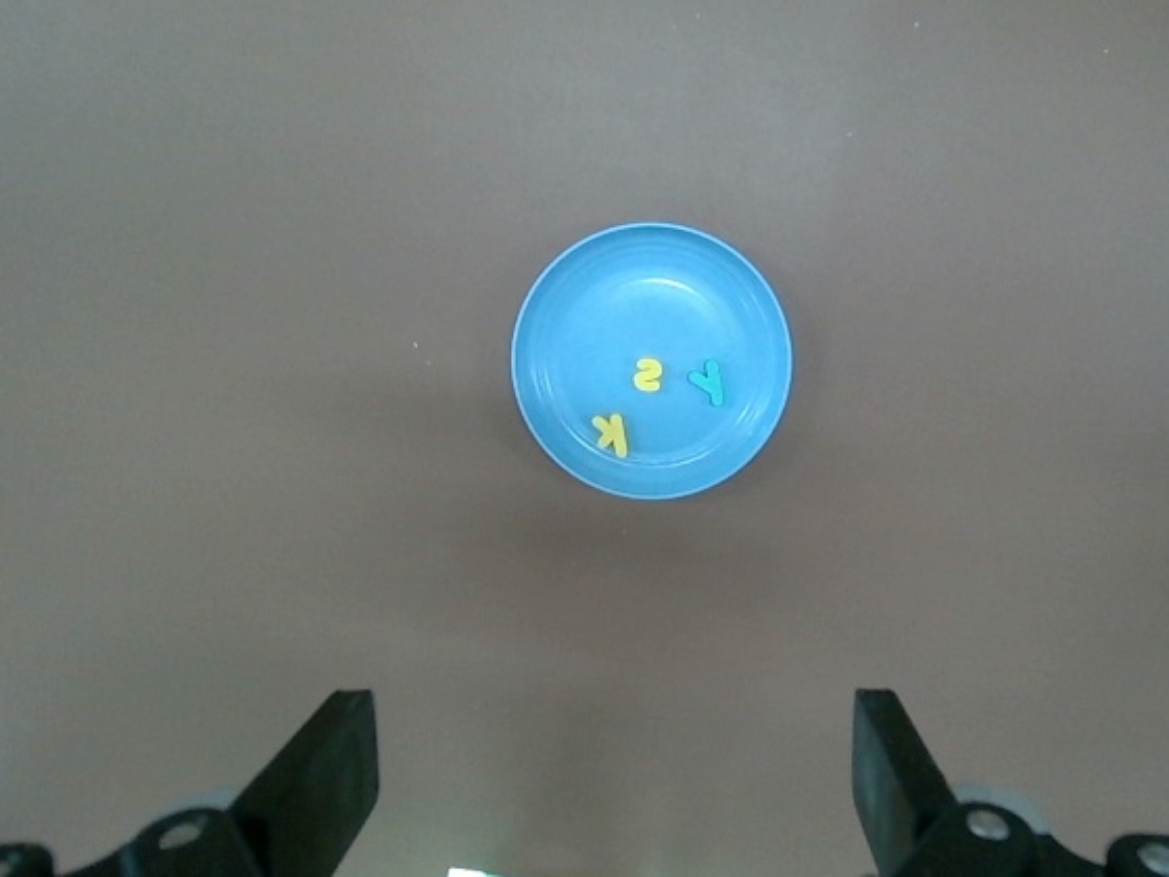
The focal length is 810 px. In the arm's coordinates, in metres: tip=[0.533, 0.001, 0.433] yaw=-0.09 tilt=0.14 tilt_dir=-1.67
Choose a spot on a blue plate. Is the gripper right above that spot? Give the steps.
Blue plate: at (650, 335)
Going straight down, the gripper lands at: (654, 352)
Error right in the picture ≈ -0.003 m
Error up in the picture ≈ 0.013 m
Picture right, in the arm's axes = (cos(yaw), sin(yaw)) = (cos(-0.09), sin(-0.09)) = (0.996, -0.090)
Picture up, in the arm's axes = (-sin(yaw), cos(yaw)) = (0.090, 0.996)
Move = error right × picture right + error up × picture up = -0.003 × (0.996, -0.090) + 0.013 × (0.090, 0.996) = (-0.002, 0.013) m
New position = tip + move = (0.533, 0.001) + (-0.002, 0.013) = (0.531, 0.014) m
Distance to move = √((-0.002)² + 0.013²) = 0.013 m
Lined up (within 0.02 m)? 0.013 < 0.02, so yes
